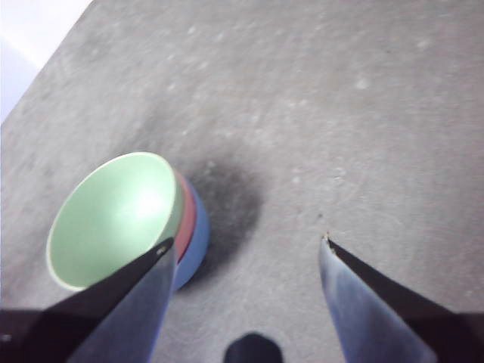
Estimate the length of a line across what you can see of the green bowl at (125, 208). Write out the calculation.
Actual size ≈ 14.3 cm
Edge pixels: (47, 254), (176, 178)
Size in the image = √((176 − 47)² + (254 − 178)²) = 150 px
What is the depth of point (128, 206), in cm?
39.5
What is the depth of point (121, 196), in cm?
39.0
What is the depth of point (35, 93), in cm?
77.7
